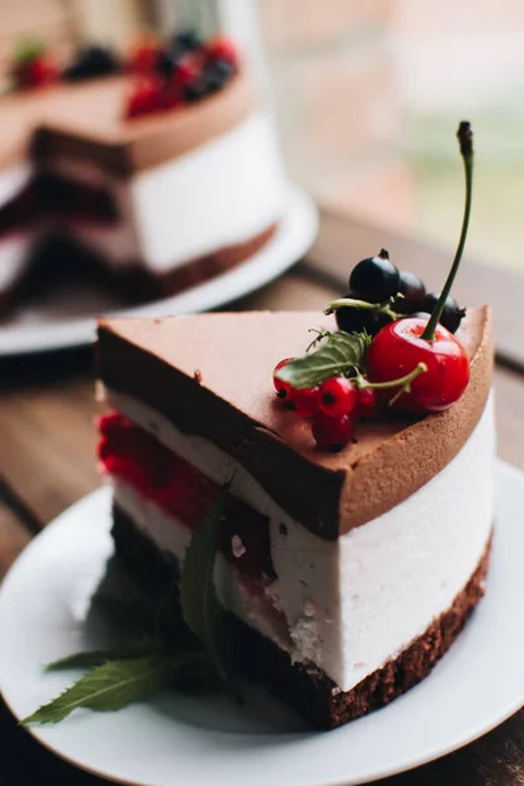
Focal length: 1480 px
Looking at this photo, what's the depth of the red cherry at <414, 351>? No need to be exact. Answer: Approx. 12 inches
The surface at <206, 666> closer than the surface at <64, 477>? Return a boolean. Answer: True
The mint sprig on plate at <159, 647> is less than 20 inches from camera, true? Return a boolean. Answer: True
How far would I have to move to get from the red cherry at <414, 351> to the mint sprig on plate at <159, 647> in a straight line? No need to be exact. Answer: Approx. 4 inches
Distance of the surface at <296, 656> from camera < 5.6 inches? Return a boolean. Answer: False
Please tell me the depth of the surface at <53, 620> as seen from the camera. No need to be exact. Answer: Approx. 15 inches
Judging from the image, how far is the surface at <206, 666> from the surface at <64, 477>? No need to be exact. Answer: Approx. 4 inches
